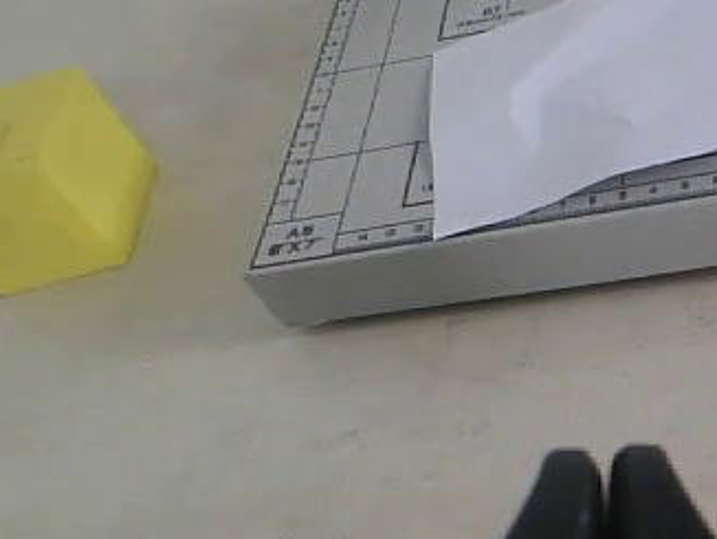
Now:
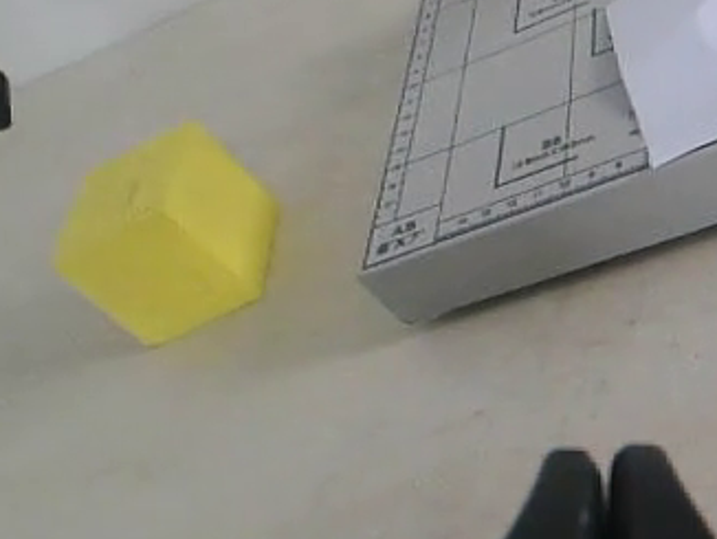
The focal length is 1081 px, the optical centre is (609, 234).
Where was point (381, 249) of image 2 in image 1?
[273, 250]
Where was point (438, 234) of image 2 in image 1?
[337, 246]
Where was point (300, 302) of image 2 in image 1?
[171, 277]
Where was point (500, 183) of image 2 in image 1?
[408, 203]
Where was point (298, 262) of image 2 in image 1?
[172, 232]
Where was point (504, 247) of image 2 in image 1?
[403, 270]
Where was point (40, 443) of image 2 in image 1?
out of view
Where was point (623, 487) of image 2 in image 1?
on the gripper
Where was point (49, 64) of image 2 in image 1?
out of view
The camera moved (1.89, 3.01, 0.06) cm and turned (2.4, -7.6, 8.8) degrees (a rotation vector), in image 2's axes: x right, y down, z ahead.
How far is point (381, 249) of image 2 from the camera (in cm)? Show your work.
Same point in image 1: (273, 250)
Lens distortion: small
Without the rotation = (273, 250) rotated by (-2.4, 7.6, -8.8) degrees = (433, 333)
Shift in y = 333 - 249 = 84 px
Pixels from centre = 333 - 234 = 99 px
Depth = (focal length * move down - pixels from centre * move ahead) / shift = (1081 * 3.01 - 99 * 0.06) / 84 = (3253.81 - 5.94) / 84 = 3247.87 / 84 = 38.7 cm
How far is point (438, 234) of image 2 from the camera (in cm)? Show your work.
Same point in image 1: (337, 246)
Lens distortion: small
Without the rotation = (337, 246) rotated by (-2.4, 7.6, -8.8) degrees = (493, 320)
Shift in y = 320 - 234 = 86 px
Pixels from centre = 320 - 234 = 86 px
Depth = (focal length * move down - pixels from centre * move ahead) / shift = (1081 * 3.01 - 86 * 0.06) / 86 = (3253.81 - 5.16) / 86 = 3248.65 / 86 = 37.8 cm
